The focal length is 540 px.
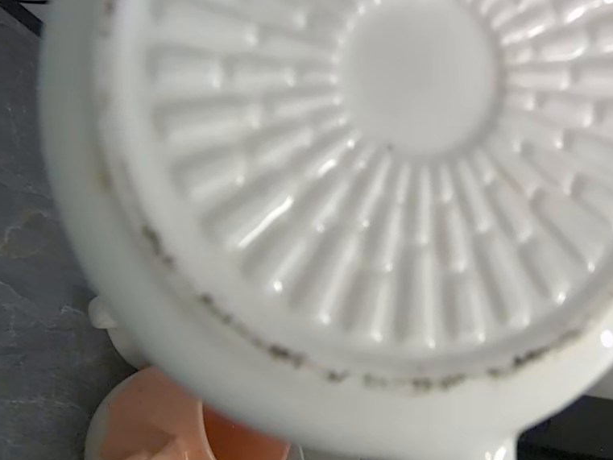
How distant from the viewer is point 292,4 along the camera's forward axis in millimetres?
69

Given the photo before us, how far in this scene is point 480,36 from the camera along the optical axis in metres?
0.066

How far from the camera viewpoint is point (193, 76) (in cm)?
6.9

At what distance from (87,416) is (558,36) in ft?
1.284

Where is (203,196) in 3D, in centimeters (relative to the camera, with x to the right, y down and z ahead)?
(-1.1, -0.4, 6.9)

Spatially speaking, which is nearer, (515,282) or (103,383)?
(515,282)

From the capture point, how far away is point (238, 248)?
6.8cm

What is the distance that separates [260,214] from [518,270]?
0.104ft

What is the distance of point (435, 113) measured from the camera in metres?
0.067

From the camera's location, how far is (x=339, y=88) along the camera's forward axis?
0.225 ft

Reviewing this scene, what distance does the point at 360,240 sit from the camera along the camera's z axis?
0.218 feet

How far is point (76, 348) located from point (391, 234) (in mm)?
377

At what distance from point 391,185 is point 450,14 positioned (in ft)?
0.073

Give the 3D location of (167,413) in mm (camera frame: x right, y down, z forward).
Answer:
(-70, 94, 341)

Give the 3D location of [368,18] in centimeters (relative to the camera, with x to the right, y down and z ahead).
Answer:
(0.8, -2.5, 6.8)

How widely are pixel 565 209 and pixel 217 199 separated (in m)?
0.042

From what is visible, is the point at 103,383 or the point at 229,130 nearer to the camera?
the point at 229,130

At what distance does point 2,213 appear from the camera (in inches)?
15.70

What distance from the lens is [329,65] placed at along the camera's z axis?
6.9 centimetres
